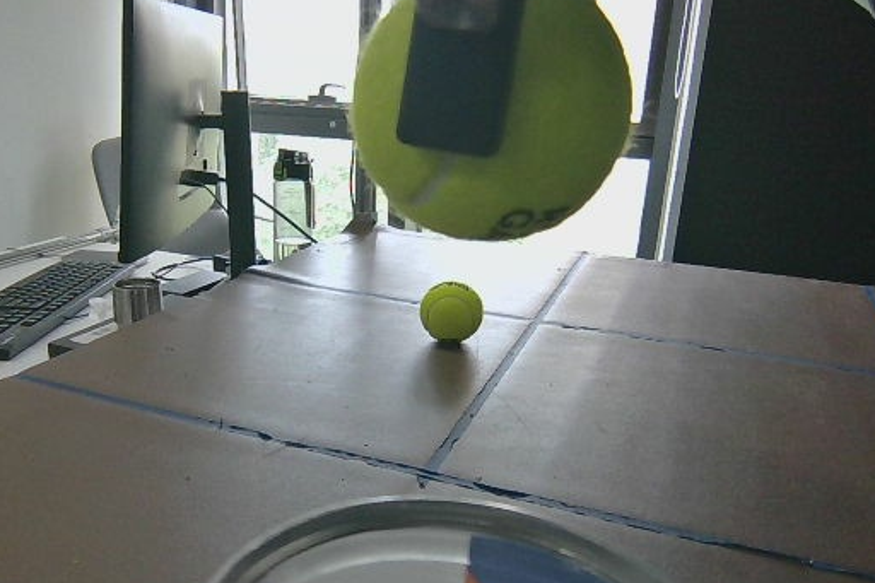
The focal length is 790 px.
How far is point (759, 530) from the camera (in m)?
0.52
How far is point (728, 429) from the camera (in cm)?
67.2
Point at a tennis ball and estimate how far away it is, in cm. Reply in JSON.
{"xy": [450, 310], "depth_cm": 81.9}
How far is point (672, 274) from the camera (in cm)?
117.3
